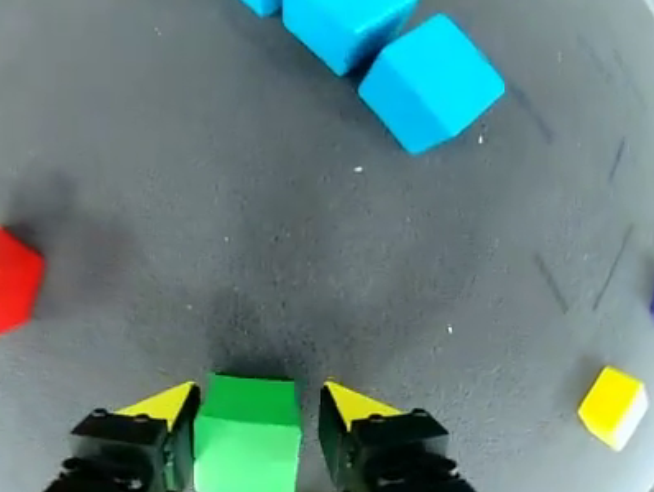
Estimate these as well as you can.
deeper object, the spot at (127, 459) vs the spot at (477, 343)	the spot at (477, 343)
the spot at (163, 226) distance to camera	10.2 centimeters
the spot at (63, 117) observed depth	9.4 centimeters
the spot at (533, 150) / the spot at (127, 459) distance	16.3 centimeters
the spot at (533, 150) depth from viewpoint	11.9 centimeters
true distance the spot at (163, 226) to the spot at (447, 260)	9.5 centimeters
the spot at (477, 343) to the spot at (63, 117) straight line	17.5 centimeters
